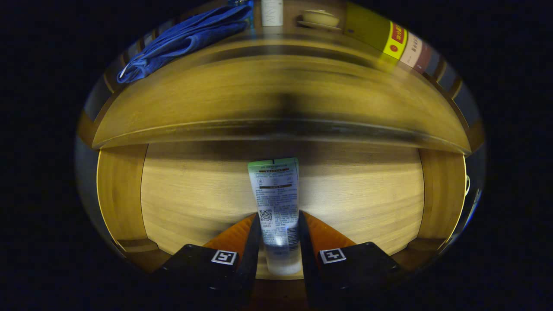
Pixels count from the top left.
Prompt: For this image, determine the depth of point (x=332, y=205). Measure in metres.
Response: ~0.13 metres.

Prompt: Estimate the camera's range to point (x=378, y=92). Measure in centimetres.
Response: ~12 centimetres.

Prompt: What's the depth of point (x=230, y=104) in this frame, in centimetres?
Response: ~12 centimetres.

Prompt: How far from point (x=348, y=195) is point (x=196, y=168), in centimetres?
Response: ~16 centimetres.

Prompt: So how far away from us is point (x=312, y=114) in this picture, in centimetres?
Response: ~12 centimetres.

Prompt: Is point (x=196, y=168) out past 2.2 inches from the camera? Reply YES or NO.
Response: YES.

